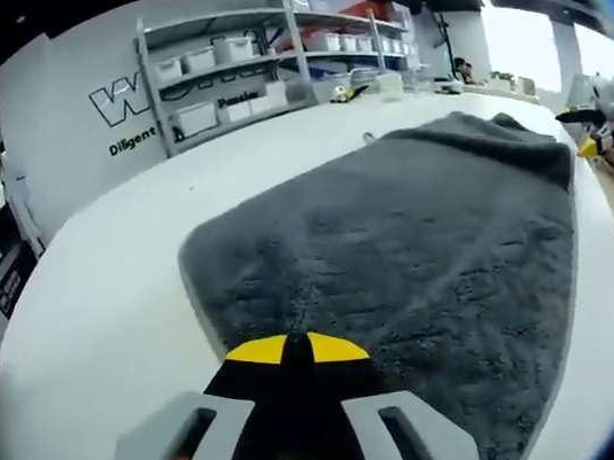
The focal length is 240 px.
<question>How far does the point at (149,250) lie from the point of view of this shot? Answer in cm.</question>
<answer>24.5 cm.</answer>
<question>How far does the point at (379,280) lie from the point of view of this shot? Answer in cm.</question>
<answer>13.9 cm.</answer>
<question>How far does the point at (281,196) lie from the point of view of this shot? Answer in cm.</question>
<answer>24.1 cm.</answer>
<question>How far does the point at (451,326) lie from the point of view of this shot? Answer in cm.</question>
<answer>10.1 cm.</answer>
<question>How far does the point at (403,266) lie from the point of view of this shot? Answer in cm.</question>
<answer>14.3 cm.</answer>
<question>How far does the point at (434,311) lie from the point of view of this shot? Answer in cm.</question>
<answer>11.1 cm.</answer>
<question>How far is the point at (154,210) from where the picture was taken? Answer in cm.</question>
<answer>35.9 cm.</answer>
